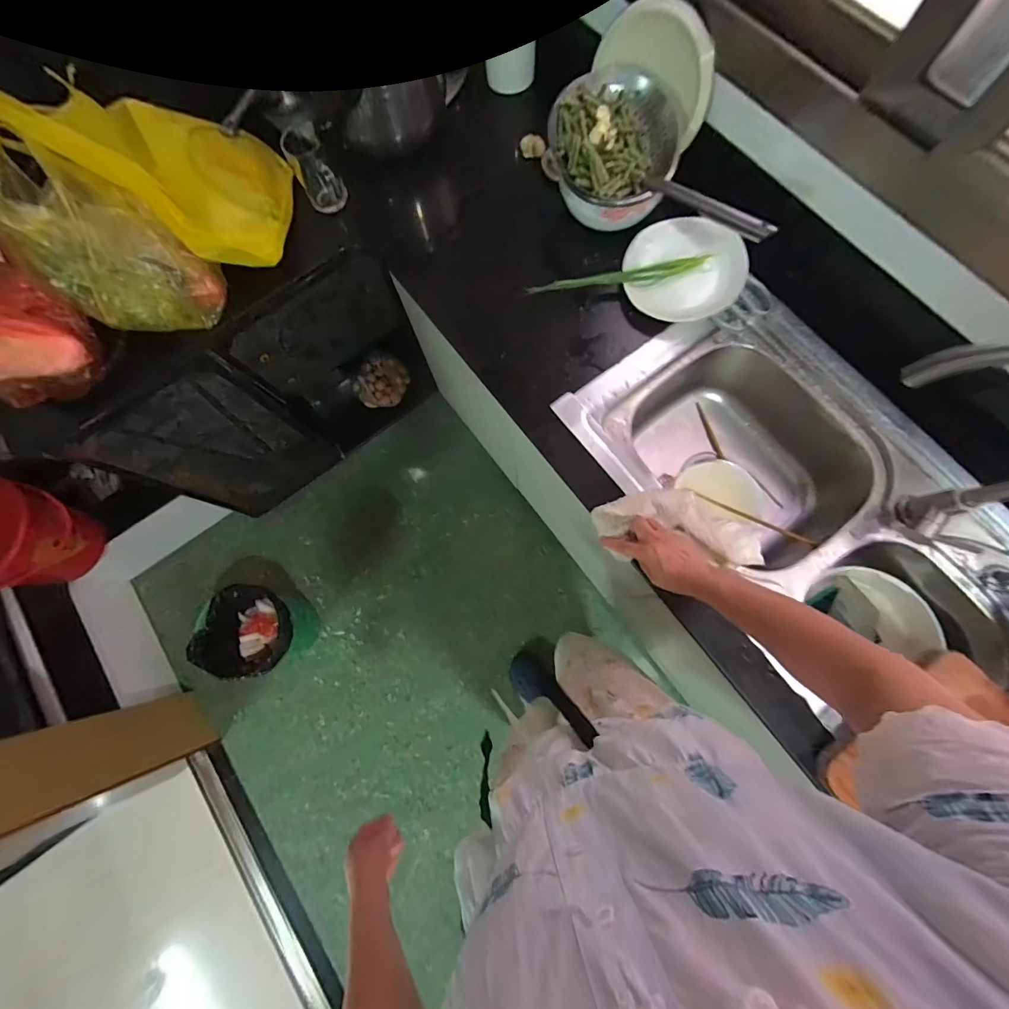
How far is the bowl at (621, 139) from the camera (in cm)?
72.4
